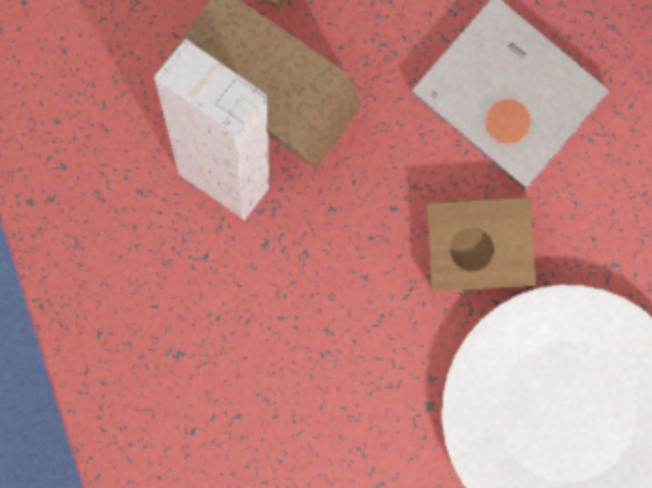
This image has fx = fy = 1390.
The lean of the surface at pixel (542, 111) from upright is 90°.
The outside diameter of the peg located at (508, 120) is 0.03 m.
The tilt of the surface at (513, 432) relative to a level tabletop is 0°.
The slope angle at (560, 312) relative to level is 25°.
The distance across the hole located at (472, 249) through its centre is 0.03 m.
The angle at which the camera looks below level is 84°.
